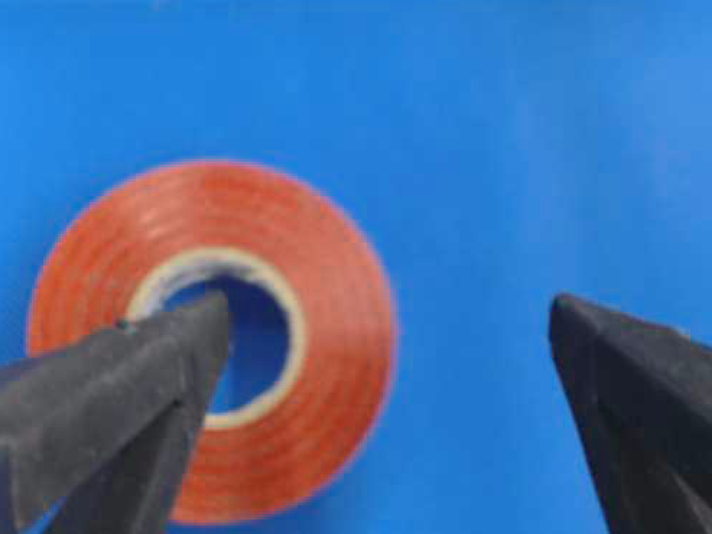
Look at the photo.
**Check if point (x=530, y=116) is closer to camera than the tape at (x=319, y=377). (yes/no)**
no

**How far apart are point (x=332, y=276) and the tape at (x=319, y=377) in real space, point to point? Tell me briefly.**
The tape at (x=319, y=377) lies at a distance from point (x=332, y=276) of about 0.9 in.

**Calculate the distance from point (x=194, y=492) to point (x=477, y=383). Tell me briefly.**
From point (x=194, y=492) to point (x=477, y=383) it is 2.8 in.

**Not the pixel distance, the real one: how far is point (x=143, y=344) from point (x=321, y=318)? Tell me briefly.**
Measured point to point, point (x=143, y=344) and point (x=321, y=318) are 2.9 in apart.

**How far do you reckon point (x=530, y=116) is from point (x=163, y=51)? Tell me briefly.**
The Euclidean distance from point (x=530, y=116) to point (x=163, y=51) measures 3.7 in.

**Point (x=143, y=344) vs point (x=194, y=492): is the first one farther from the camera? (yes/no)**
no

